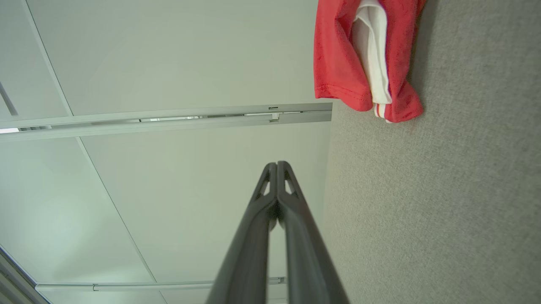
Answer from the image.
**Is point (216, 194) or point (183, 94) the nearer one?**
Point (183, 94)

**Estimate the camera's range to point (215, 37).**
53.1 cm

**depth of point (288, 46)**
55.5 cm

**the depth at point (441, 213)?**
14.3 cm

